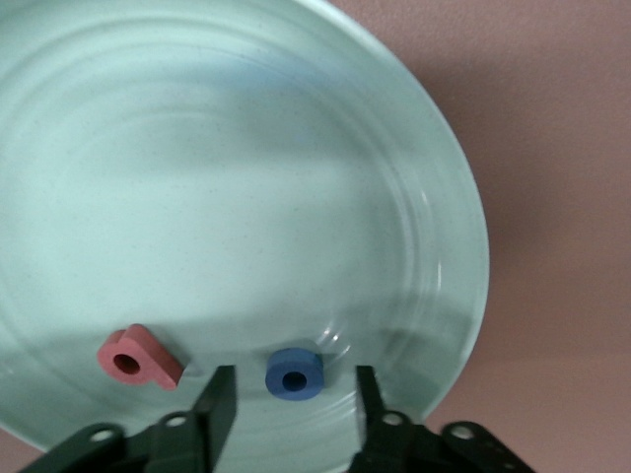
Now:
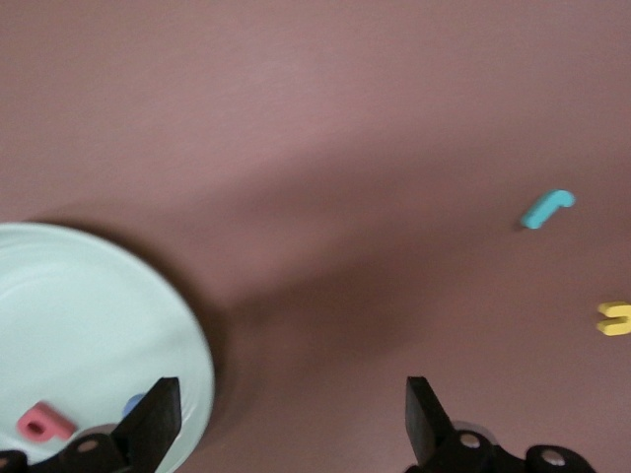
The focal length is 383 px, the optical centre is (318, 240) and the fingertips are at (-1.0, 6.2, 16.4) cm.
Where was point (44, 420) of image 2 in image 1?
[138, 356]
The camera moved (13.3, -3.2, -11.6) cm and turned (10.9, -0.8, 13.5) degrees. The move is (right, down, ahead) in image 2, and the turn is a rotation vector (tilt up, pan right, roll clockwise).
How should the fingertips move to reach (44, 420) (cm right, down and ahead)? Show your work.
In image 1: (138, 356)
Lens distortion: small
With the camera's turn undone = (138, 356) rotated by (-10.9, 0.8, -13.5) degrees = (172, 483)
Parallax in x = 172 − 44 = 128 px
Pixels from centre = 172 − 318 = -146 px
Depth = (focal length × move right − pixels from centre × move ahead) / parallax = (383 × 13.3 − (-146) × (-11.6)) / 128 = (5093.9 − 1693.6) / 128 = 3400.3 / 128 = 26.6 cm
Right of the camera ≈ -19.2 cm
Down from the camera ≈ 12.6 cm
Offset = (right, down, depth) − fingertips = (-19.2, 12.6, 26.6) − (-1.0, 6.2, 16.4) = (-18.2, 6.4, 10.2) cm
Between the fingers? no
